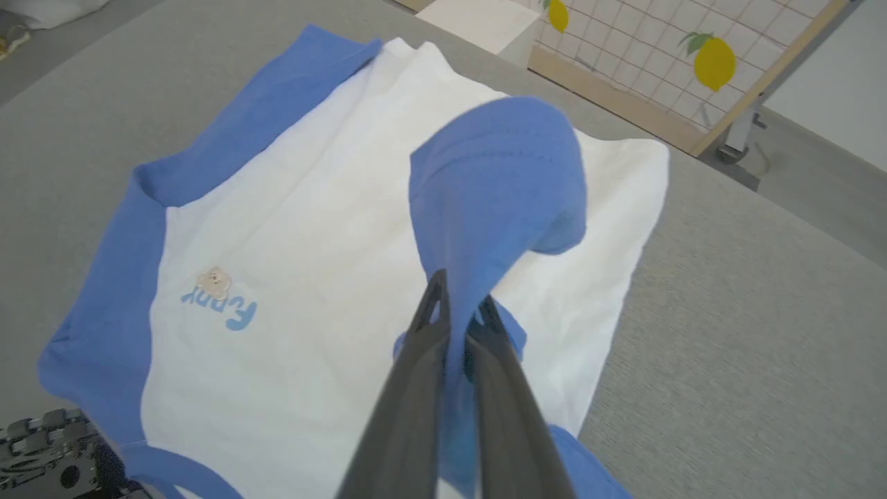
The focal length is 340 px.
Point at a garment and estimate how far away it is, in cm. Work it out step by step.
Location: (312, 229)
Opposite edges: (100, 245), (621, 308)
Size in pixels = sqrt((621 - 100)^2 + (308 - 245)^2) = 525 px
True size ≈ 39.7 cm
Distance from the camera = focal length * true size / size in pixels = 340 * 39.7 / 525 = 25.7 cm
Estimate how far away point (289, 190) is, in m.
0.28
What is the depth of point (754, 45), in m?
0.57
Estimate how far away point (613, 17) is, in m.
0.69
